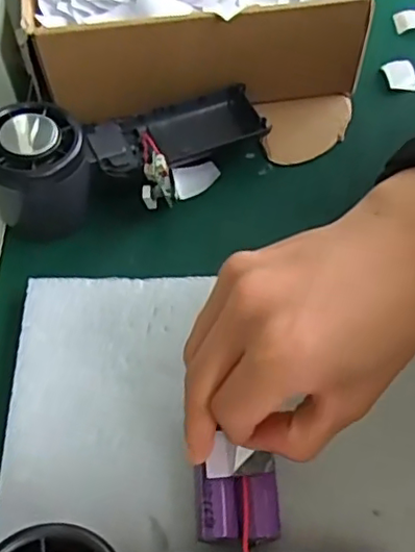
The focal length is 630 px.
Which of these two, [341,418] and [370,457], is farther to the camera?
[370,457]

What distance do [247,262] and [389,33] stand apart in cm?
30.7

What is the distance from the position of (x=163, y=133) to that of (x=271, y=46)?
83 millimetres

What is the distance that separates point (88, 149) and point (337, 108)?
0.169 m

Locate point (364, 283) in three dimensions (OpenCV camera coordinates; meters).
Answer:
(0.057, 0.003, 0.227)

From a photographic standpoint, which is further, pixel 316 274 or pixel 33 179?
pixel 33 179

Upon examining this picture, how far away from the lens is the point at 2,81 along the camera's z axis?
0.386 metres

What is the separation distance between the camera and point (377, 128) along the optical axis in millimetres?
417

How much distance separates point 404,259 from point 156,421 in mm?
140

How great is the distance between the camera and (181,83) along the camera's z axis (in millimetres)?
397

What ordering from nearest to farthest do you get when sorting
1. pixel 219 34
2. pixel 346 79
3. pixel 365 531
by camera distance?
pixel 365 531 → pixel 219 34 → pixel 346 79

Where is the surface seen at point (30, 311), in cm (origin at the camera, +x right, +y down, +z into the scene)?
(-9.1, 1.9, 32.9)

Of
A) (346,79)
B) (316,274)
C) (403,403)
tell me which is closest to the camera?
(316,274)

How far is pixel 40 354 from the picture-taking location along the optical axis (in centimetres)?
31.8

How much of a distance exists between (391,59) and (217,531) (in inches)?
13.66

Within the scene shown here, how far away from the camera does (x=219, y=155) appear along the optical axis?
39.4cm

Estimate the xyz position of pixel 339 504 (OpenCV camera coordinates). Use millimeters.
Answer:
(60, 104, 283)

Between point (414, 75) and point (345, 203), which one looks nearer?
point (345, 203)

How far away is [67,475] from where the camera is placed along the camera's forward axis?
0.289 meters

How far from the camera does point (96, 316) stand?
331 mm

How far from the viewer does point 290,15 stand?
0.363 m

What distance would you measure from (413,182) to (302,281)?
0.078 m

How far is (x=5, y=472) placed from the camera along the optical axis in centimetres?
28.9
